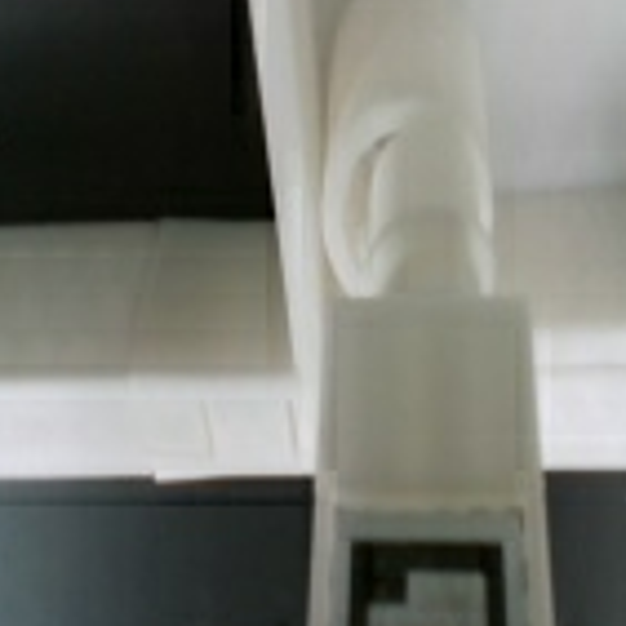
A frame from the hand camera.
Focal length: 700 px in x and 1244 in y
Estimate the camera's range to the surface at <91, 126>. 17.5 cm
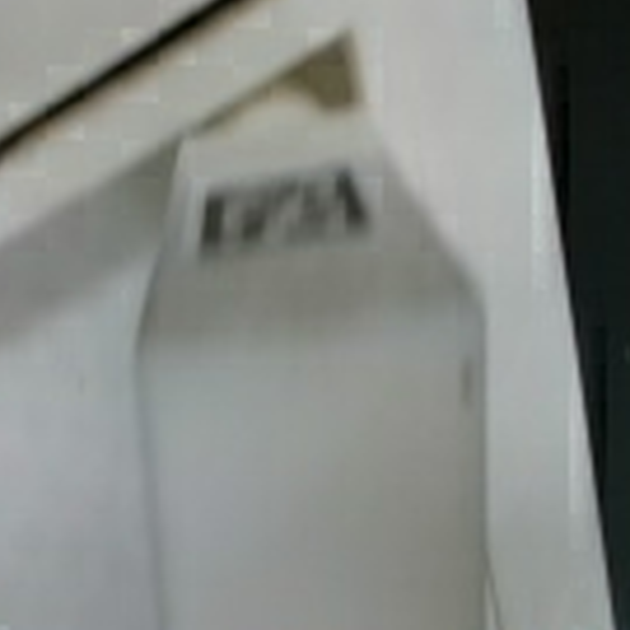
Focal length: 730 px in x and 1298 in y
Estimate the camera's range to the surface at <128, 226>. 14.6 cm
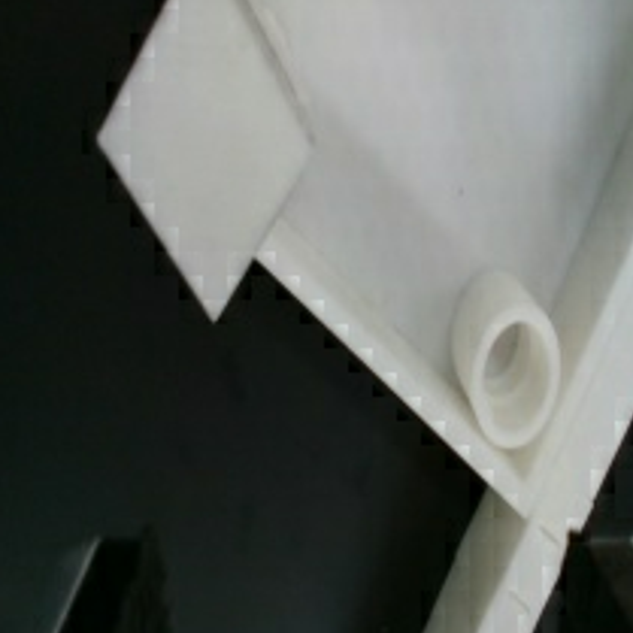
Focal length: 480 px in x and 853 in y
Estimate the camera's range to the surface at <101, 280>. 19.3 cm
